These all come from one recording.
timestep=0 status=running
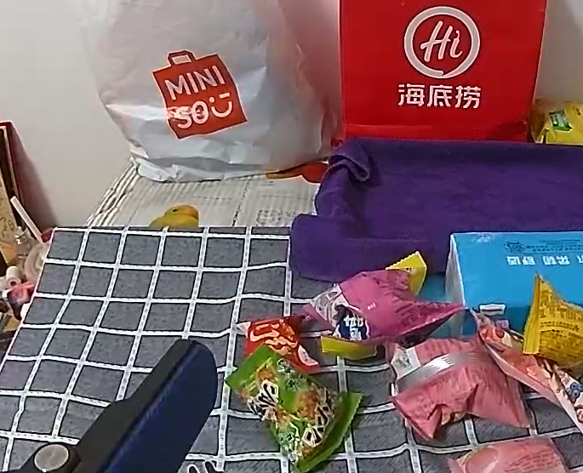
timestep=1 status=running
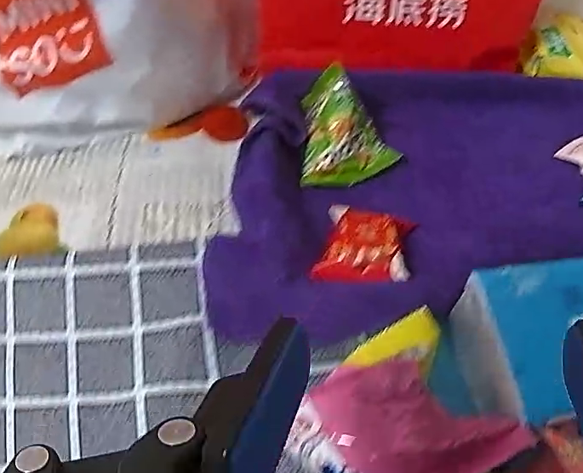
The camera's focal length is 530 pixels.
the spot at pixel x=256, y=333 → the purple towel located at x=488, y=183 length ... 8.0 inches
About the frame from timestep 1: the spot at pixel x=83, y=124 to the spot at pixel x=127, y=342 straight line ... 7.3 inches
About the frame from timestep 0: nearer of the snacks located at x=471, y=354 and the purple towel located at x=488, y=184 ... the snacks
